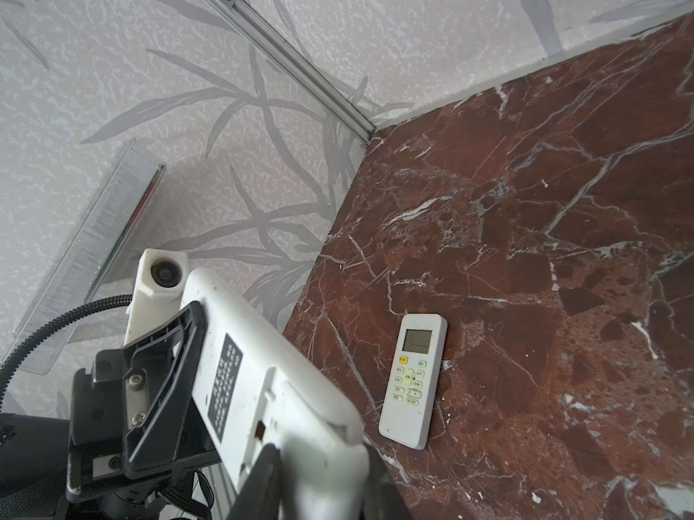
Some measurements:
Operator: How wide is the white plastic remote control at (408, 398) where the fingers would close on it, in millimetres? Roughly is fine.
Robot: 52 mm
